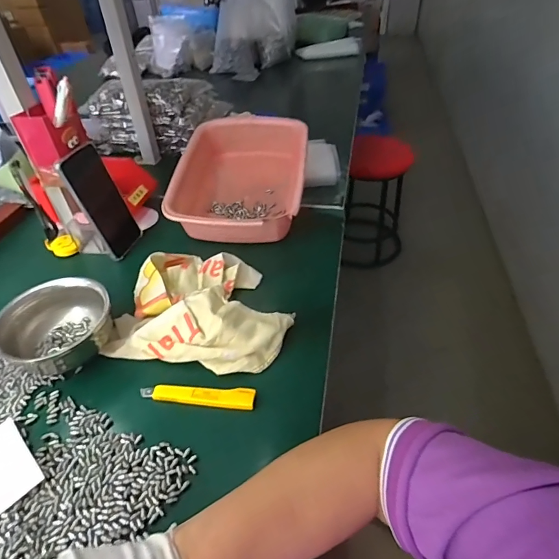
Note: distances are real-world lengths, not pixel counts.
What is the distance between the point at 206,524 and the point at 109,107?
2.688 feet

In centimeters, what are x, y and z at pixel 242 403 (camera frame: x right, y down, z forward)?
(-3.9, 13.4, 41.4)

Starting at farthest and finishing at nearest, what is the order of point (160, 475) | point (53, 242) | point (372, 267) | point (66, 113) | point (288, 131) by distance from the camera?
point (372, 267)
point (288, 131)
point (53, 242)
point (66, 113)
point (160, 475)

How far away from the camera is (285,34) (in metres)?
1.460

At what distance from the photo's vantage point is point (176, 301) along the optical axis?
1.623ft

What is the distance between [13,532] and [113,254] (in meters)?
0.377

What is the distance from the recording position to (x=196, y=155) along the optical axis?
27.56 inches

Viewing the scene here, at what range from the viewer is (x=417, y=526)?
0.277 metres

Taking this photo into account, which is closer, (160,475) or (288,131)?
(160,475)

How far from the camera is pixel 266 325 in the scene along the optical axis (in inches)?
18.49

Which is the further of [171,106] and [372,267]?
[372,267]

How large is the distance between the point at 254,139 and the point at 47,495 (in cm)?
63.8

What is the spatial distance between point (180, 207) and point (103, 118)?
39.7 centimetres

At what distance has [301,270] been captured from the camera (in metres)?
0.747

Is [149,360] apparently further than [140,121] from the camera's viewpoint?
No

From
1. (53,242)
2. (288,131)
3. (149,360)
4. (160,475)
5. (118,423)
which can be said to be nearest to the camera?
(160,475)

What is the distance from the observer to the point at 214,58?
1.460m

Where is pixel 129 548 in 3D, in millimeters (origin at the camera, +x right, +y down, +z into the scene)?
(-105, 189, 269)

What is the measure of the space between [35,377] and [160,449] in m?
0.191

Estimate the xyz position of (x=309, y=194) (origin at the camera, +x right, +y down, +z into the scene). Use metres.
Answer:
(0.063, -0.177, 0.800)

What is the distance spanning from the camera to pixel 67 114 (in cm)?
52.4

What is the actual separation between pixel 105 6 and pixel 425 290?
1575 mm

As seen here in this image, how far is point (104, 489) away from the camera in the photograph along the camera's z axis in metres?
0.361
